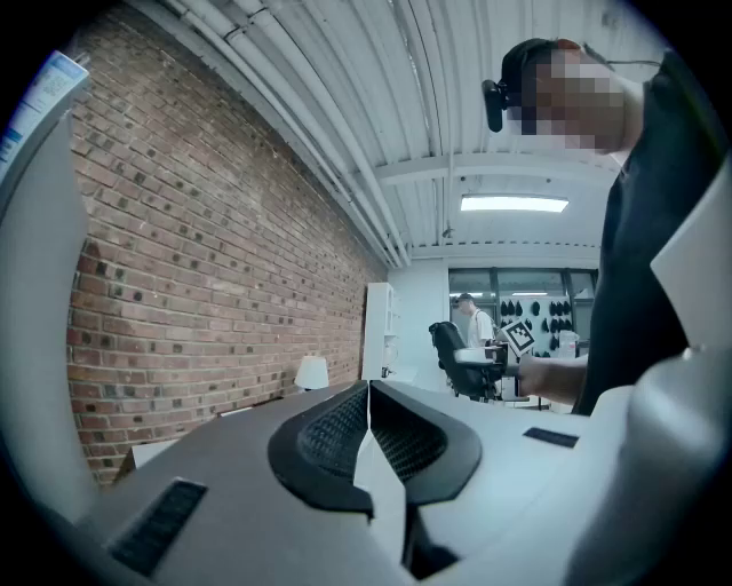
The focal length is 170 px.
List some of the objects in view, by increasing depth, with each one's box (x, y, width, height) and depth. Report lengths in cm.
1. black office chair: [429, 322, 79, 80]; 28.9 cm
2. white lamp shade: [295, 356, 34, 33]; 98.5 cm
3. white bookshelf: [361, 283, 39, 97]; 211.4 cm

